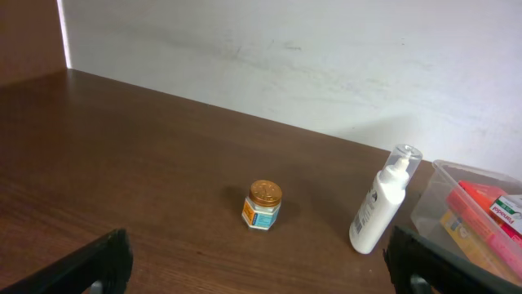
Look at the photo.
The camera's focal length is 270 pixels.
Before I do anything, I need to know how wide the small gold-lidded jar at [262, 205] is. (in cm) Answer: The small gold-lidded jar at [262, 205]: about 4.2 cm.
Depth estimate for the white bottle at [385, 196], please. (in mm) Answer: The depth is 290 mm.
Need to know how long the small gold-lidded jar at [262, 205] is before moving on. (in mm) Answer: I'd say 60 mm.
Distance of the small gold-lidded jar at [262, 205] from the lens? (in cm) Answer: It's about 31.1 cm away.
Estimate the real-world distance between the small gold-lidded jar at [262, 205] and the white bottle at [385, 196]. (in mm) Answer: I get 138 mm.
